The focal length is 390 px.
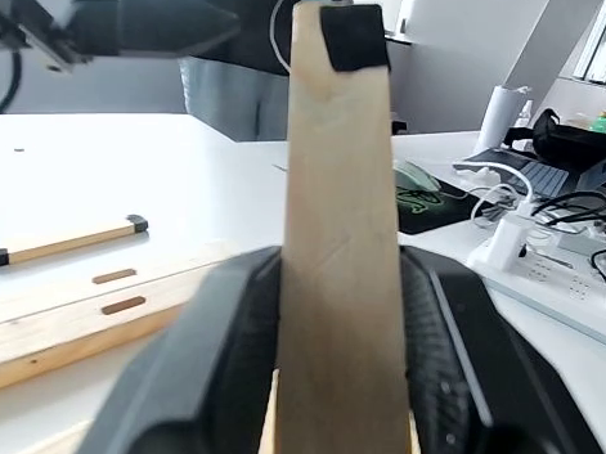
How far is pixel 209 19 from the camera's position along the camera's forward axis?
183 mm

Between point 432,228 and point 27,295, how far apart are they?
47.1cm

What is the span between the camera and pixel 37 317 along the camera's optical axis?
0.874 ft

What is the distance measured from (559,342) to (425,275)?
1.215 ft

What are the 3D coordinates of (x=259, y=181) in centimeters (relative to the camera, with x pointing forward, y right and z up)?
(59.3, -6.4, 6.7)

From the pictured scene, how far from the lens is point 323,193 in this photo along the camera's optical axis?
97 millimetres

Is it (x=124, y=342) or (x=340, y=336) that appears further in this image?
(x=124, y=342)

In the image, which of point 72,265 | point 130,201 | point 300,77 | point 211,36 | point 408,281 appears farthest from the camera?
point 130,201

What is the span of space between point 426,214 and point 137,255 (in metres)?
0.420

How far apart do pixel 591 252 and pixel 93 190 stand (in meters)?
0.678

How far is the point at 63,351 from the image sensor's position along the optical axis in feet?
0.827

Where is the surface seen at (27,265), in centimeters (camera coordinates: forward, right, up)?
(33.8, -22.6, -3.2)

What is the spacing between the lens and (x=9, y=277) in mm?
323

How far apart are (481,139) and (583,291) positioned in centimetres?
88.5

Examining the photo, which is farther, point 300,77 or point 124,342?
point 124,342

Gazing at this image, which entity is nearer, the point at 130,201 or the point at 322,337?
the point at 322,337

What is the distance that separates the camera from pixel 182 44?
0.182m

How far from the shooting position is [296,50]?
0.379 feet

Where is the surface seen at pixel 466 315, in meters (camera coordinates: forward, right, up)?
(0.063, 0.027, -0.015)

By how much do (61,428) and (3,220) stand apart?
25.7 cm

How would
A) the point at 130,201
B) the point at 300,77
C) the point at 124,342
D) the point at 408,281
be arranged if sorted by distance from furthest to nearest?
the point at 130,201, the point at 124,342, the point at 300,77, the point at 408,281

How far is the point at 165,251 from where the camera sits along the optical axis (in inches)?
15.41

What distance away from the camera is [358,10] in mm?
118
